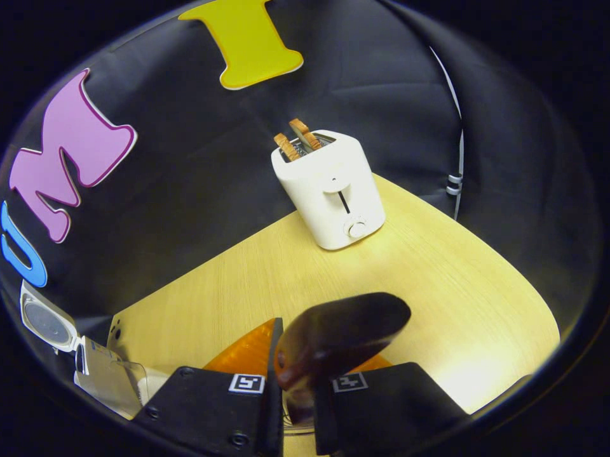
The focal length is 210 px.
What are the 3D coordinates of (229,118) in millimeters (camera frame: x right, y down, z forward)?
(-119, -207, 274)

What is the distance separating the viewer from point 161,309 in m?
0.399

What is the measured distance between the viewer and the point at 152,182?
0.277 meters

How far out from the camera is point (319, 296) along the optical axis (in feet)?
0.886

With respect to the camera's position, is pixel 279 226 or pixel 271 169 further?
pixel 279 226

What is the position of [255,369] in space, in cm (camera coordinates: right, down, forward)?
(-2.1, 7.2, 7.0)

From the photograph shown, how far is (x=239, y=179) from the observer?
36.3 centimetres

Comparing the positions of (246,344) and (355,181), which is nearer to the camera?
(246,344)

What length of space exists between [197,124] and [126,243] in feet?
1.042

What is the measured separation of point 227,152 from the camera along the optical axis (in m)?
0.315

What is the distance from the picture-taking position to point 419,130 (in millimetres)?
338

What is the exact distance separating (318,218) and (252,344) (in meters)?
0.205

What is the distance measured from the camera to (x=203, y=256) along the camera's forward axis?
0.443m

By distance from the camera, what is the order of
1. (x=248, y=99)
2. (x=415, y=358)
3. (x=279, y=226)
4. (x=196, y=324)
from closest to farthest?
(x=415, y=358) < (x=248, y=99) < (x=196, y=324) < (x=279, y=226)

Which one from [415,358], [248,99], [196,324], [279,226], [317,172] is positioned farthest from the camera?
[279,226]

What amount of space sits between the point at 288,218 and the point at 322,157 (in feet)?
0.804

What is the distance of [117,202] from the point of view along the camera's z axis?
0.838ft

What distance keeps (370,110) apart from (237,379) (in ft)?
1.487

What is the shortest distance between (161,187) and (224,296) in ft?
0.852

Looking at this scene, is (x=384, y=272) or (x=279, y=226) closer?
(x=384, y=272)

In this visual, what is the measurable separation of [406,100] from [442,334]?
43.7 cm

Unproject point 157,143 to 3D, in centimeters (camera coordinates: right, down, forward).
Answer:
(-23.1, -15.9, 23.9)

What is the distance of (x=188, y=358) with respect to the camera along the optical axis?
25.2 centimetres
